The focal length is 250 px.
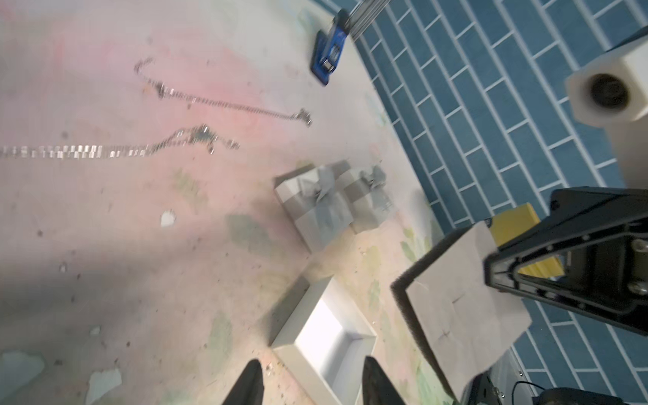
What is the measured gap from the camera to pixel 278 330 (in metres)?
0.206

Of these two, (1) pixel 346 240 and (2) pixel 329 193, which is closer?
(2) pixel 329 193

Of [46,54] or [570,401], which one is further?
[570,401]

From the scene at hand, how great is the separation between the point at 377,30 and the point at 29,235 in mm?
751

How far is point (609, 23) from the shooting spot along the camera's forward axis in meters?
0.459

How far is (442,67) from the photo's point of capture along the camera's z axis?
1.974 feet

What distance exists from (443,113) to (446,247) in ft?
1.818

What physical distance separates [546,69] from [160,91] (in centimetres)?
63.6

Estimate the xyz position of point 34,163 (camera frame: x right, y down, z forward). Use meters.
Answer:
(-0.166, -0.021, 0.140)

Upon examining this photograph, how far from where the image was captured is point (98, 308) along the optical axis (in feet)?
0.437

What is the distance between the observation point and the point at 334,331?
248 mm

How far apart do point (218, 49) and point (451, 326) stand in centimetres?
33.4

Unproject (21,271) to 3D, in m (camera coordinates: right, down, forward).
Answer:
(-0.152, 0.032, 0.119)

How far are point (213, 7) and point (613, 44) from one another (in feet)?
2.055

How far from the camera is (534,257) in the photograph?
0.469 feet

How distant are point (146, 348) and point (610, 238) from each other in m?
0.254

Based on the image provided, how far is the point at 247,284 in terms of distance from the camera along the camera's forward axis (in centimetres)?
20.2

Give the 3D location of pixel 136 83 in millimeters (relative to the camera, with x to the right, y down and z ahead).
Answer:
(-153, -90, 206)

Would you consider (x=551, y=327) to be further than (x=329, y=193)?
Yes

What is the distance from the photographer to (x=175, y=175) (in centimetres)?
19.7

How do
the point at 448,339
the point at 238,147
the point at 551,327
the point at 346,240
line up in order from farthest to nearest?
the point at 551,327
the point at 346,240
the point at 238,147
the point at 448,339

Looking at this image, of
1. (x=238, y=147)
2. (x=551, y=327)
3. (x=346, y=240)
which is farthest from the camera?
(x=551, y=327)

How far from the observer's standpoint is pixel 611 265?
141mm
